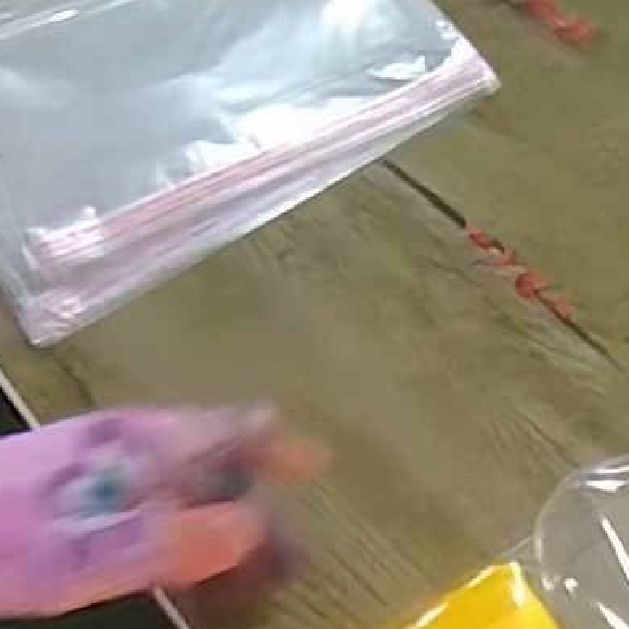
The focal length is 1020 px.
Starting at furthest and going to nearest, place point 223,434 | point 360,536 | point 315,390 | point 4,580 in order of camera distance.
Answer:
point 315,390
point 360,536
point 223,434
point 4,580

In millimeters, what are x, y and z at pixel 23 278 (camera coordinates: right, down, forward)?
(-145, -19, 527)

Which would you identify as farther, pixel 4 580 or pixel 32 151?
pixel 32 151

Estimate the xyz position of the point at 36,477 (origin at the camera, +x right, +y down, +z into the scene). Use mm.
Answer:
(-87, 50, 337)

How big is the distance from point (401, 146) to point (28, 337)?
0.22 metres

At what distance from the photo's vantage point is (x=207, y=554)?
31.8 centimetres

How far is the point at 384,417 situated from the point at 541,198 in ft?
0.50

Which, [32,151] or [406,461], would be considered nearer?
[406,461]

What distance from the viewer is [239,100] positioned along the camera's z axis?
57.3cm

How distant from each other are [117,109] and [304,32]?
0.385 feet

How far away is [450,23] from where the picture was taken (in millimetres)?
596

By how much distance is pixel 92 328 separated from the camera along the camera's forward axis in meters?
0.51

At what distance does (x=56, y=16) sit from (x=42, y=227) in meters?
0.17

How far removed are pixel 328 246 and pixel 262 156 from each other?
70 mm

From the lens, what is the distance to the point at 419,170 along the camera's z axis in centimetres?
54.6

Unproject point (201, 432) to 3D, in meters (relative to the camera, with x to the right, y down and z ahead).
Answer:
(-0.039, 0.040, 0.369)

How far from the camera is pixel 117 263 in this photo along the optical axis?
529 millimetres

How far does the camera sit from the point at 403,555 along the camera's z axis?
0.44m

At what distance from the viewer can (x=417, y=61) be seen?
58.2cm

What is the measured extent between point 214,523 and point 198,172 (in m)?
0.27

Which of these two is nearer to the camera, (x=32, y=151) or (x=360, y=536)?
(x=360, y=536)

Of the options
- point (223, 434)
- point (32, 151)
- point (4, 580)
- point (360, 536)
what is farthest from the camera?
point (32, 151)

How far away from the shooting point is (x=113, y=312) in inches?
20.29
